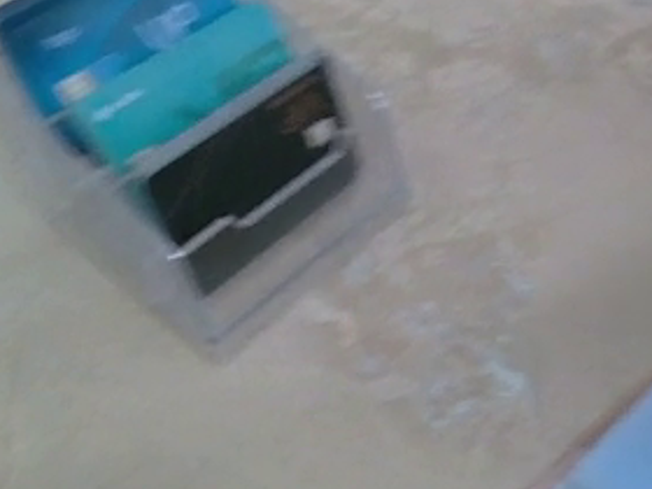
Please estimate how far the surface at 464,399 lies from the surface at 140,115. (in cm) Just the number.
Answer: 15.2
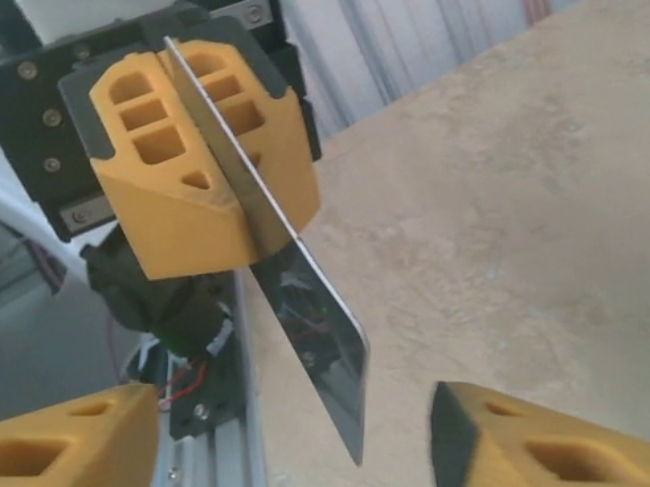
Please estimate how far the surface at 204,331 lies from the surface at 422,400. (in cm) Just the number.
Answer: 20.5
